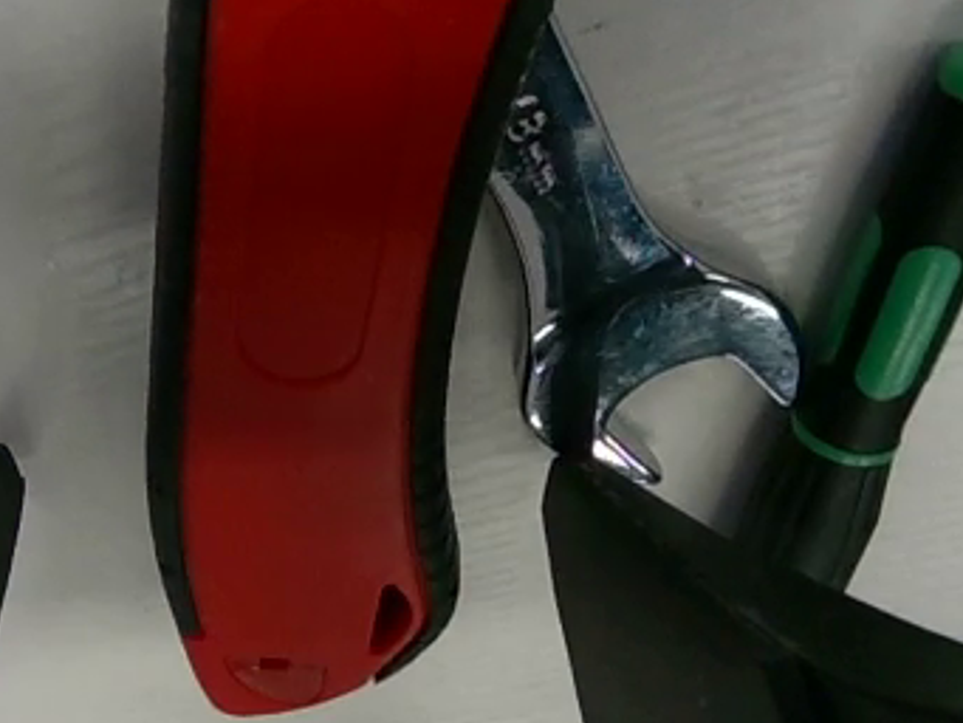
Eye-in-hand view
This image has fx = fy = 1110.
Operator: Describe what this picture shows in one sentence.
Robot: A close-up of hand tools on a pale surface, with a red and black handled tool, a shiny open-ended wrench partly beneath it, a black and green handle on the right, and dark gripper parts at the edge.
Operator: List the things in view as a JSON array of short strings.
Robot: ["red and black tool handle", "silver open-ended wrench", "black and green screwdriver-like handle", "black gripper parts", "pale grey surface"]
Operator: Estimate the distance between the fingertips and the silver wrench located at (619, 261). (in millimeters)
Robot: 53
